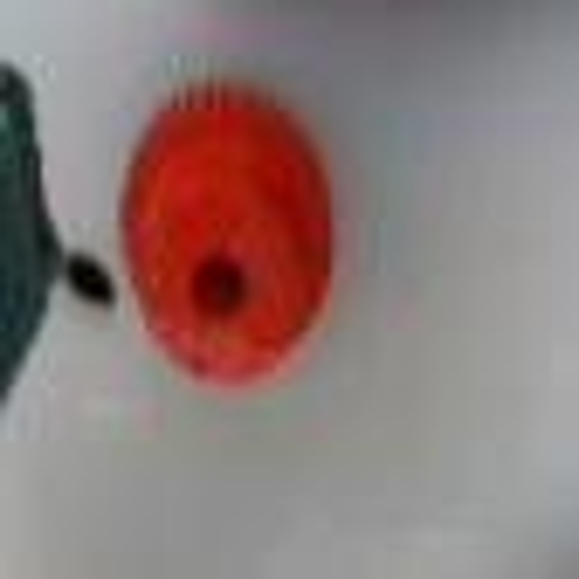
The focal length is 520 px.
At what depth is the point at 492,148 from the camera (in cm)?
23.4

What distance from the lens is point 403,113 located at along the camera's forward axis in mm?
231

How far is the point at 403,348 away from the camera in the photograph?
268 mm

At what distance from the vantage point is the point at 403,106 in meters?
0.230

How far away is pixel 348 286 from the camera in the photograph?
0.848ft

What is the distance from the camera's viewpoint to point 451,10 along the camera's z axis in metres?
0.214

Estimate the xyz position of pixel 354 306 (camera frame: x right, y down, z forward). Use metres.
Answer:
(0.031, 0.008, 0.261)

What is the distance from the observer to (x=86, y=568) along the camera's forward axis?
1.120ft

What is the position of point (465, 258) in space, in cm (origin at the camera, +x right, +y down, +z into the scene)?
(8.6, -1.6, 25.3)

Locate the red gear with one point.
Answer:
(217,237)

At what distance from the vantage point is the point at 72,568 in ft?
1.122
